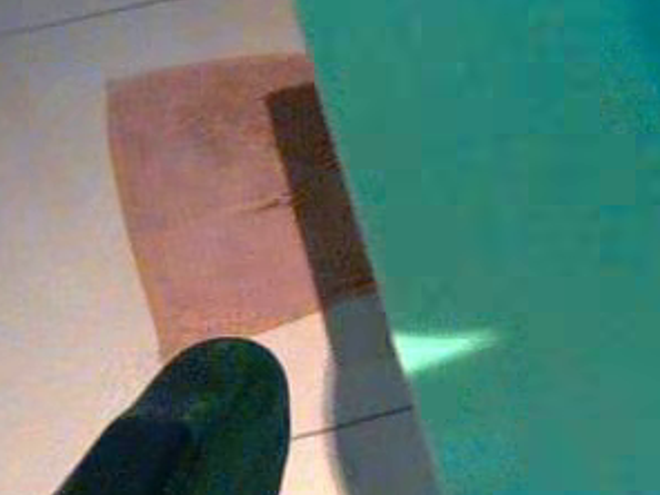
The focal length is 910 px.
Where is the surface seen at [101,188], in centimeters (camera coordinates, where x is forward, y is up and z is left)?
(94.9, 5.7, 22.3)

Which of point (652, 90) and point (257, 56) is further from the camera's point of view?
point (257, 56)

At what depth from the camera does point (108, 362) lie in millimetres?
864

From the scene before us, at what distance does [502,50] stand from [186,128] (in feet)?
2.359

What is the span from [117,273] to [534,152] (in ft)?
2.291

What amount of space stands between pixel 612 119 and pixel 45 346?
28.29 inches

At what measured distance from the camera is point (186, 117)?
97.5cm

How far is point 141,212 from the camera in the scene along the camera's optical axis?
3.057 feet

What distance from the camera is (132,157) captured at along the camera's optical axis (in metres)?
0.962

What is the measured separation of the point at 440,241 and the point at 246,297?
0.640 metres

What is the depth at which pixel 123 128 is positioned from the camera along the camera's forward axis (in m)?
0.978

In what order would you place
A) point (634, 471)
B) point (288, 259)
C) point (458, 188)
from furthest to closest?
point (288, 259)
point (458, 188)
point (634, 471)

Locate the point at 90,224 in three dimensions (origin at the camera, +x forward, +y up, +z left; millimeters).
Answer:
(933, 21, 230)

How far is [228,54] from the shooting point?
1.003 metres

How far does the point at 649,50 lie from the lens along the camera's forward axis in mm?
269

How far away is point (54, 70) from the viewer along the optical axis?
3.357 feet

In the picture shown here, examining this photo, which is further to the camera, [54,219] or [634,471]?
[54,219]

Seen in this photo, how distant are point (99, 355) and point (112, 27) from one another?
1.237 ft

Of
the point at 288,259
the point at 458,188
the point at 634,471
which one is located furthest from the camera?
the point at 288,259

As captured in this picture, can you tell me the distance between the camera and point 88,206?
3.093 ft

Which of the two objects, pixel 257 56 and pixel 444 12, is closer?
pixel 444 12

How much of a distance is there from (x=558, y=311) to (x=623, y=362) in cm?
2.2

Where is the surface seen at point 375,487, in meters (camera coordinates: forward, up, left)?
(0.781, -0.209, -0.040)
